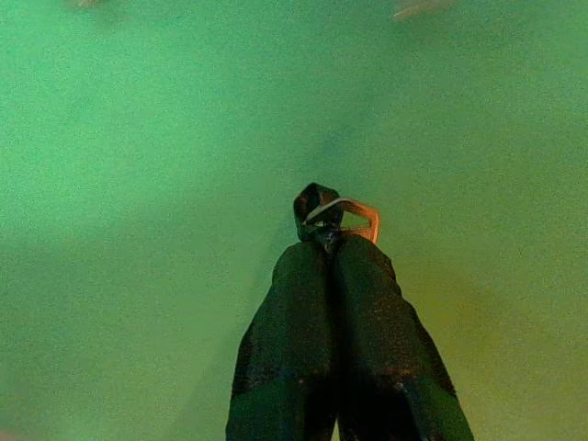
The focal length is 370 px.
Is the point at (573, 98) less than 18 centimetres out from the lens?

Yep.

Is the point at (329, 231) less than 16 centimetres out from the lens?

Yep.

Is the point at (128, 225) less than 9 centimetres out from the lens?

Nope.

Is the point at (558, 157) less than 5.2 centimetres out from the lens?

Nope.

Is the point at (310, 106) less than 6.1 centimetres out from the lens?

Nope.

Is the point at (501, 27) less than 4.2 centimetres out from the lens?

Nope.

